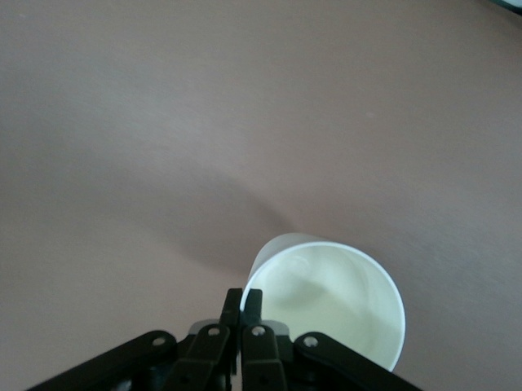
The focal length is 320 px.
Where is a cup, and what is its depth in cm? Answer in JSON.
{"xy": [321, 285], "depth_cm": 20.2}
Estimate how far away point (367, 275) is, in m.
0.169
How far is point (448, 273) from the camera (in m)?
0.253
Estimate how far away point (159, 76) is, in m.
0.257
